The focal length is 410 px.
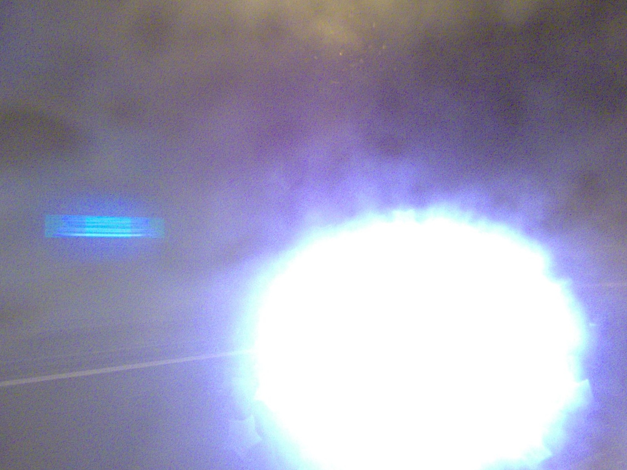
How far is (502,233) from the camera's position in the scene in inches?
373

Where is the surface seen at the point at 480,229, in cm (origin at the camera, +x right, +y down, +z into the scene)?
(390, -13, 921)

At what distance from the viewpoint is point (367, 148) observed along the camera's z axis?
7.85m

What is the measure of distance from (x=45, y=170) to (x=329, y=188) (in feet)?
13.8

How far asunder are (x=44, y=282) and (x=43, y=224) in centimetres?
72

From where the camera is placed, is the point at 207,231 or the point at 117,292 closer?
the point at 117,292

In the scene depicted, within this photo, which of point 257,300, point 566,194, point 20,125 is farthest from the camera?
point 566,194

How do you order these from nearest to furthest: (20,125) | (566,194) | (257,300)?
(20,125) → (257,300) → (566,194)

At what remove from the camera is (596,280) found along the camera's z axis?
13.8 ft

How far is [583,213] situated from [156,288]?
11.0 meters

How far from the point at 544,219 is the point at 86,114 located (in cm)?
1012

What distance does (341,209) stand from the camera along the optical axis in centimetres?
762

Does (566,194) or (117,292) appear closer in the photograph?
(117,292)

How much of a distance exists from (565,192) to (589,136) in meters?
1.59

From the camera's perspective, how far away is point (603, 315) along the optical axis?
4.12 meters

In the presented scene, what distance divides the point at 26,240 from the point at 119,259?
1.08m

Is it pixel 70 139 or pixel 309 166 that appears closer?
pixel 70 139

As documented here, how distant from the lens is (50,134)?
570 centimetres

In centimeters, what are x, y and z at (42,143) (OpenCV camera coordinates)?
(-350, -115, 565)

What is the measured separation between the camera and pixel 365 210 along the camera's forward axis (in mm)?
7901

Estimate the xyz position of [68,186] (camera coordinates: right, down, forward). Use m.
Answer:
(-3.25, -0.62, 5.78)

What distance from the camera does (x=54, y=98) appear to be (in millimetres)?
5624

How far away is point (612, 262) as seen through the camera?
4.74m
